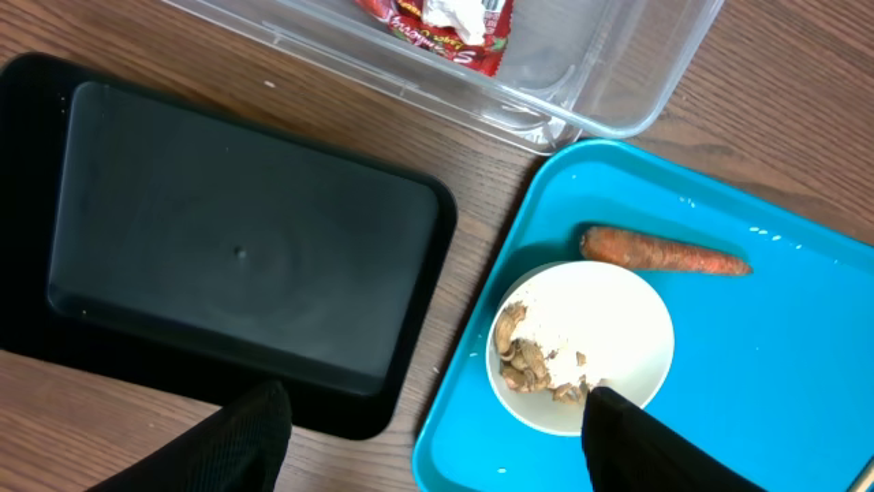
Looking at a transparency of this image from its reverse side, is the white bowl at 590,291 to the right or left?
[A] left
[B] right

[A] left

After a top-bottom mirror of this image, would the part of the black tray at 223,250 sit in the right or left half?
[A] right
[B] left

[B] left

